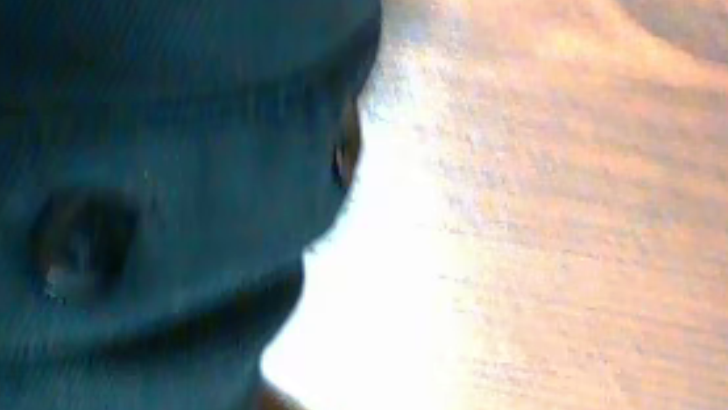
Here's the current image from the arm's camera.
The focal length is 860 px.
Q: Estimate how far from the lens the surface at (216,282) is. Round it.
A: 6 in
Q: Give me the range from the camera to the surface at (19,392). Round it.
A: 5 in
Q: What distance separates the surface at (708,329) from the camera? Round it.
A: 7 in
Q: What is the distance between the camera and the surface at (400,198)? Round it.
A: 7 in
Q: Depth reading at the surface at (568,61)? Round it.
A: 6 in
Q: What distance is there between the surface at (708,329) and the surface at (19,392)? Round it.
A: 5 in
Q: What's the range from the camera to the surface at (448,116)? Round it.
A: 6 in
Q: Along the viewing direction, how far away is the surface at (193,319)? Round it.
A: 6 in
